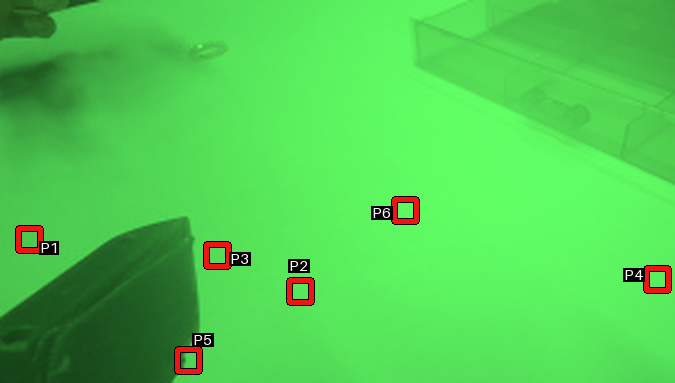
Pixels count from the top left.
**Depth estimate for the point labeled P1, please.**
249 mm.

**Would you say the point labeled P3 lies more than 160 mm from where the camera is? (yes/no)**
Yes.

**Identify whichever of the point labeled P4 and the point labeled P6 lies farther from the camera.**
The point labeled P6.

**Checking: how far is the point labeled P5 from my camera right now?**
179 mm.

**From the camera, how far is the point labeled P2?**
195 mm.

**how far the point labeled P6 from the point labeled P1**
171 mm.

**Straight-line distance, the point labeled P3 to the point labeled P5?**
50 mm.

